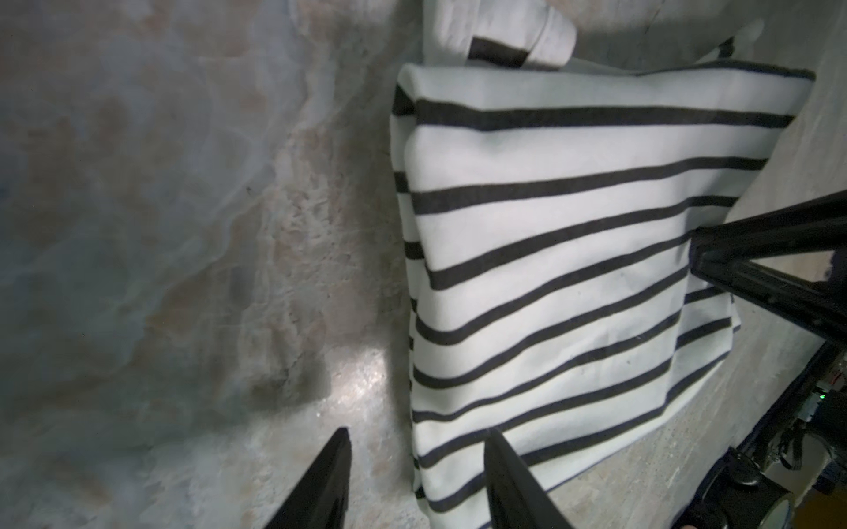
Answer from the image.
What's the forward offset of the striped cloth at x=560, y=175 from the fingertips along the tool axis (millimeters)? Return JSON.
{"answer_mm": 32}

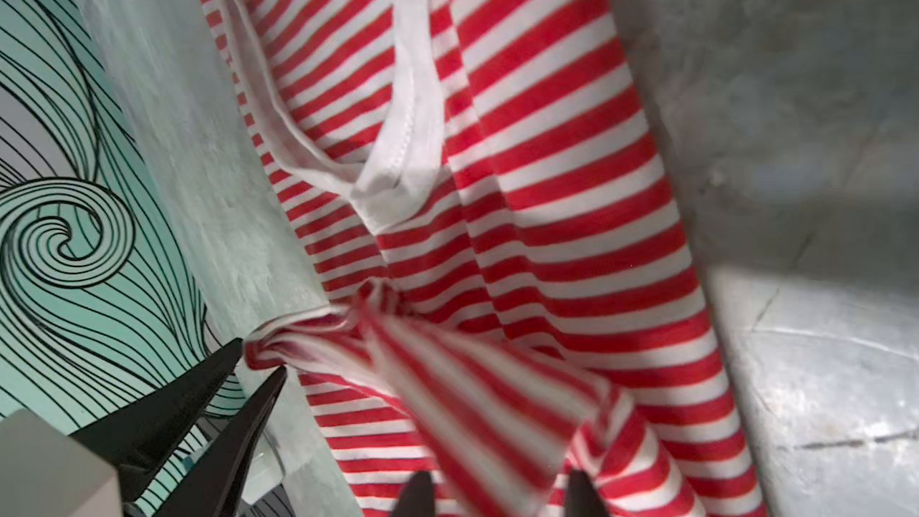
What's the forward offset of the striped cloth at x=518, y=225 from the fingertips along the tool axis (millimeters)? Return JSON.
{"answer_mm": 41}

